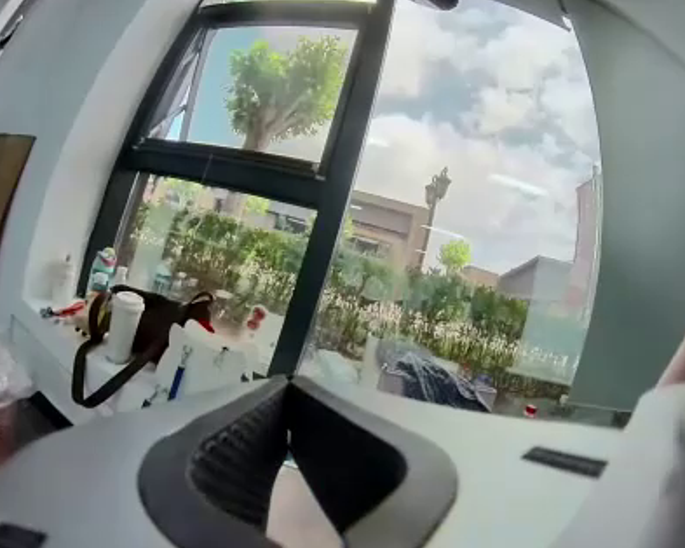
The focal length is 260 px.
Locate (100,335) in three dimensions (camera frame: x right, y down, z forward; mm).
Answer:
(-660, 195, 537)

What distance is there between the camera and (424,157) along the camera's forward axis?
2.724ft

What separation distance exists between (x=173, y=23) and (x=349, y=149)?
3.441 ft

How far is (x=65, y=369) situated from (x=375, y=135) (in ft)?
3.98

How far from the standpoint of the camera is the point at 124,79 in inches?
24.81

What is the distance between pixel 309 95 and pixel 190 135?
1.720ft

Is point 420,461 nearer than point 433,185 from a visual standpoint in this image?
Yes

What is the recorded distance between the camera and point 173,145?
0.79 m

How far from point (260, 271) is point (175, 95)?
0.93 meters

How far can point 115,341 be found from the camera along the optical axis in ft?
1.76

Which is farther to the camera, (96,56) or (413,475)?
(96,56)

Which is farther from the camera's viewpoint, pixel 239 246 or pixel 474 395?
pixel 239 246

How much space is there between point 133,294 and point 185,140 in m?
0.70

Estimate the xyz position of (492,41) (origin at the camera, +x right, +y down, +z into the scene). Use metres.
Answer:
(0.645, -0.874, 0.780)

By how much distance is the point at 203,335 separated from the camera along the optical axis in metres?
0.58

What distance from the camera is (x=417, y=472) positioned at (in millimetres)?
52

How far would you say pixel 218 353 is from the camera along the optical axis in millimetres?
540

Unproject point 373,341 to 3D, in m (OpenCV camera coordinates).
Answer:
(0.105, 0.220, 0.875)

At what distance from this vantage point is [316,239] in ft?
2.43

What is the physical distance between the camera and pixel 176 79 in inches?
33.27

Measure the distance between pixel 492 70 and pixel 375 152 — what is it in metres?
0.57
